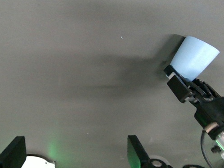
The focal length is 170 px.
For a two-finger grasp, how wide is the cup at (193, 57)? Round it. Reply in plain English.
Width-wise, the cup at (193, 57) comes in at 7 centimetres.
From this vantage point, how far off is the cup at (193, 57)? Round it. Reply in plain English.
The estimated depth of the cup at (193, 57) from the camera is 39 centimetres.
